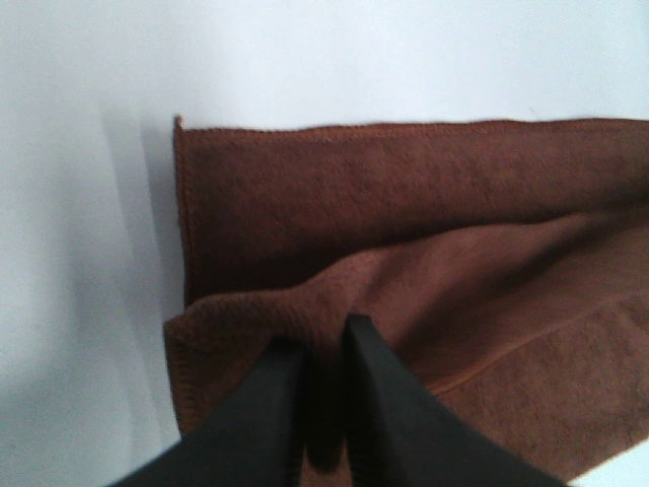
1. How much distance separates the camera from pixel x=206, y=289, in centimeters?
16.1 centimeters.
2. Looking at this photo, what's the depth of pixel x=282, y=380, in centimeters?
Estimated at 8.7 centimeters.
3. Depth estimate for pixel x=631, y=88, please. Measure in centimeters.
27.1 centimeters.
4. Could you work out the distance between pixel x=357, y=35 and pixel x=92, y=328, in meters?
roughly 0.141 meters
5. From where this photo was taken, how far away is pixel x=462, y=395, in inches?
Approximately 7.8 inches.
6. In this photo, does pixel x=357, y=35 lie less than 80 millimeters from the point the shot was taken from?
No
